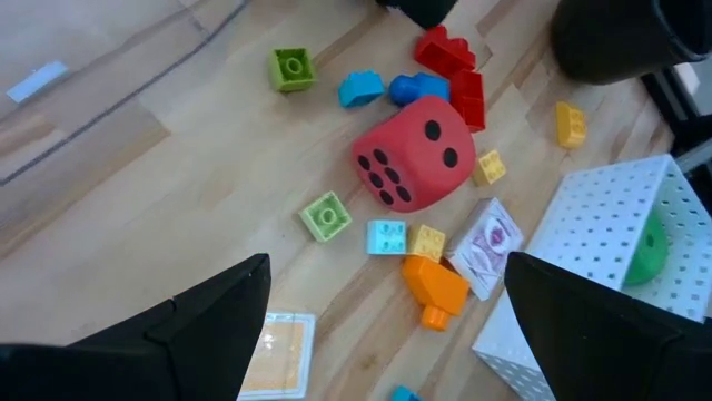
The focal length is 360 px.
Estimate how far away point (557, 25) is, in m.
0.500
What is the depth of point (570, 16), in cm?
47.9
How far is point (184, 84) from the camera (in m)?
0.292
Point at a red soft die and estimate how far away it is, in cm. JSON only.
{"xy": [414, 154], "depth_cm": 28.9}
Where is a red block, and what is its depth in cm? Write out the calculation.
Position in the image: (443, 54)
Endpoints: (420, 38), (472, 68)
Span in pixels = √((472 - 420)² + (68 - 38)²) = 60 px
Actual span ≈ 6.7 cm
Depth = focal length · actual span / span in pixels = 360 · 6.7 / 60 = 40.2 cm
